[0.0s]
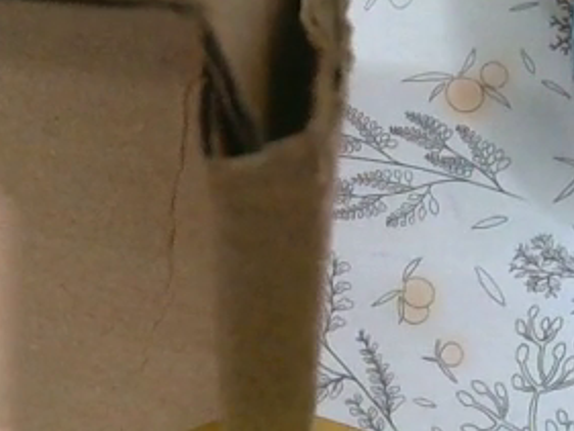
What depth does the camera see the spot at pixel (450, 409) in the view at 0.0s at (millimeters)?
237 mm
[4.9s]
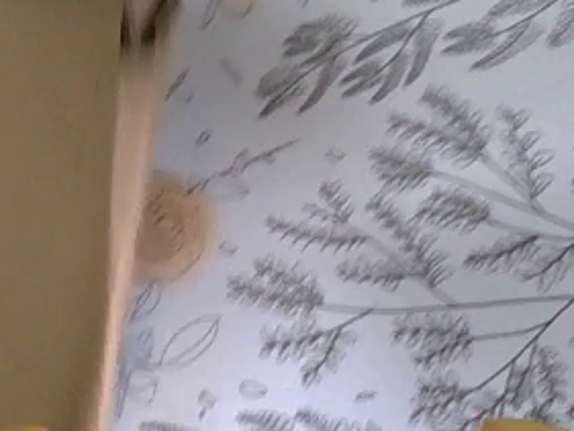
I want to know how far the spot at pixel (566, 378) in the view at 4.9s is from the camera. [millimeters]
190 mm
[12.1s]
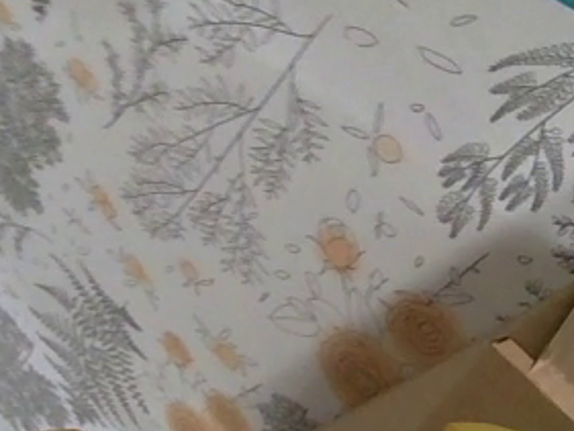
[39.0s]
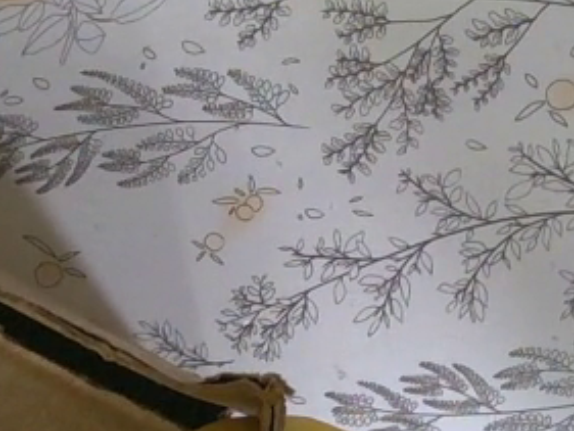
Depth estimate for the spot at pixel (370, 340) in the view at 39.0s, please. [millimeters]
237 mm
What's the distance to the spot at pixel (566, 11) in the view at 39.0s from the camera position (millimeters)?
224 mm
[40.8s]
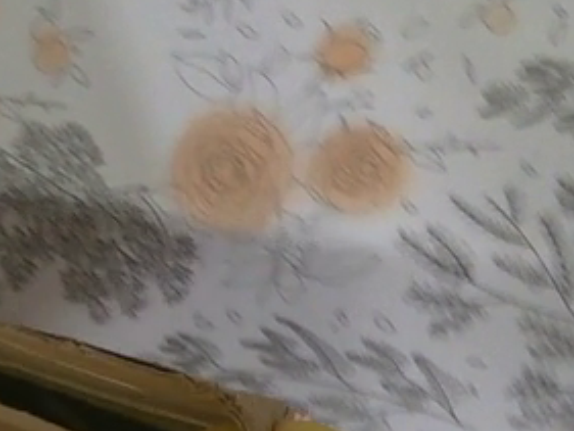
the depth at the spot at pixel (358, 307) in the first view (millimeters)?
234 mm
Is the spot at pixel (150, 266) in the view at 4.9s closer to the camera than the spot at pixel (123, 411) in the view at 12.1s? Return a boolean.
true
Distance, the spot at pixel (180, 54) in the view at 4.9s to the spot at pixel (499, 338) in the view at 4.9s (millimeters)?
109 mm
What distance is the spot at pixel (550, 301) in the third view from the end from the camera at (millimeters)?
207 mm
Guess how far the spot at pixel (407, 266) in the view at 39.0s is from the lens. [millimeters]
235 mm
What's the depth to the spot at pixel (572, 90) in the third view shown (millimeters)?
186 mm
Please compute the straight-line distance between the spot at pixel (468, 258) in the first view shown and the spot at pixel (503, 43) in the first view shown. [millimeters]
65 mm
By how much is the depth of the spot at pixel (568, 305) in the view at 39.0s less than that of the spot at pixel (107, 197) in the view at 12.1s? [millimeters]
122 mm
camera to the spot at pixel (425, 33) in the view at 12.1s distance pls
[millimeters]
205 mm
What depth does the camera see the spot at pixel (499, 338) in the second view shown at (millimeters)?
194 mm
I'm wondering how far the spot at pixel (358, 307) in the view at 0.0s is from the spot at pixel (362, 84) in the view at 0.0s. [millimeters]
65 mm
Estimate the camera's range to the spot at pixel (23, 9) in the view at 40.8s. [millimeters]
279 mm
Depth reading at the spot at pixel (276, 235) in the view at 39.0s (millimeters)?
237 mm
